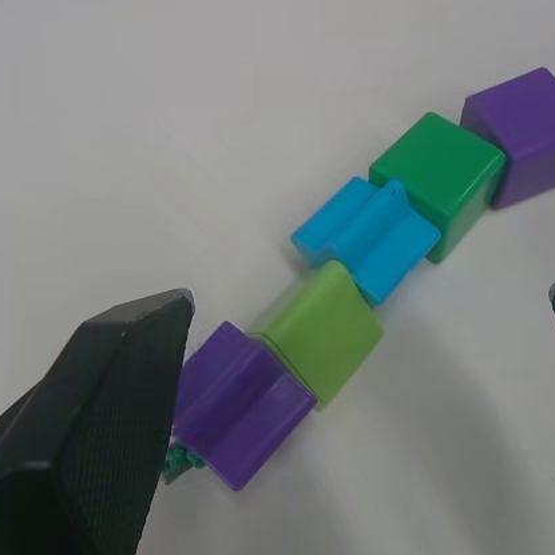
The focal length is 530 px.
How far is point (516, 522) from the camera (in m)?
0.133
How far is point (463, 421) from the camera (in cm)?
14.7
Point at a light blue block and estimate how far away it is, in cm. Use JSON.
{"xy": [368, 229], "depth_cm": 15.6}
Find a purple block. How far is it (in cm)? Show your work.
Location: (528, 115)
Edges: (511, 80), (553, 186)
Size in pixels = sqrt((553 - 511)^2 + (186 - 80)^2) = 114 px
Actual size ≈ 3.8 cm
Depth = focal length * actual size / size in pixels = 530 * 3.8 / 114 = 17.7 cm
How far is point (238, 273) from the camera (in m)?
0.178
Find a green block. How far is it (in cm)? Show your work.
Location: (448, 169)
Edges: (399, 139), (477, 217)
Size in pixels = sqrt((477 - 399)^2 + (217 - 139)^2) = 110 px
Actual size ≈ 3.5 cm
Depth = focal length * actual size / size in pixels = 530 * 3.5 / 110 = 16.9 cm
